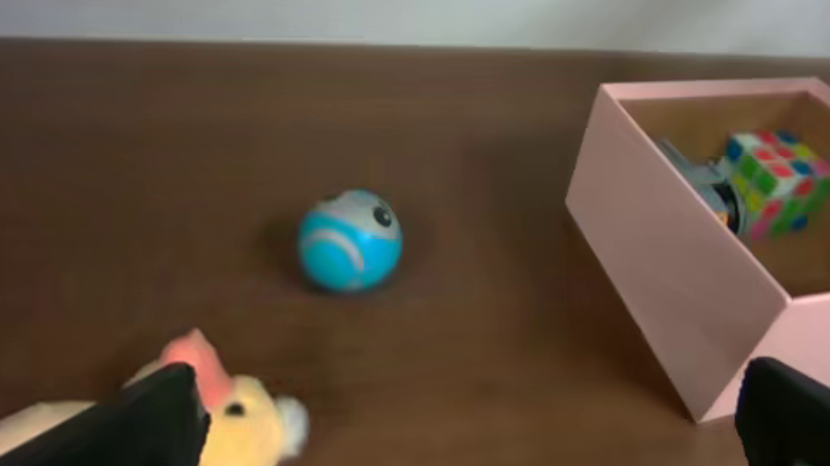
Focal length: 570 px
If a torch held at the camera lights two identical objects, which ends up lit more weakly, the colour cube at pixel column 780, row 174 or the yellow plush duck?
=> The colour cube.
If someone pokes the right side of the colour cube at pixel column 780, row 174 from the camera's perspective, does it slide farther or closer with respect to the blue ball?
=> Closer.
To list the blue ball after the colour cube at pixel column 780, row 174 when naming things across the image from one edge to the other, which edge, right or left, do you begin at?
=> Right.
If the gripper moved sideways into the yellow plush duck, which side of the gripper, right or left, would trail behind the contact, as the camera sees it?
=> Right.
A gripper starting at the camera moves straight at a fixed speed. Which of the colour cube at pixel column 780, row 174 or the yellow plush duck takes more time to reach?
=> The colour cube.
